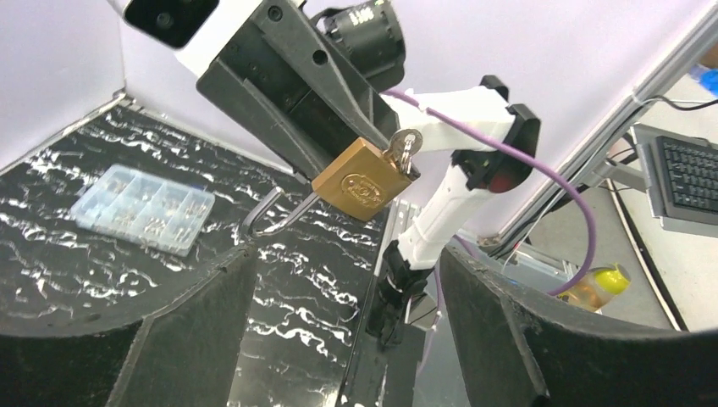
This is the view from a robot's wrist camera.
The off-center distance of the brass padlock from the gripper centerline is 0.7 cm to the right.
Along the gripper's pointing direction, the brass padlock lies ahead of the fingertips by 2.9 cm.
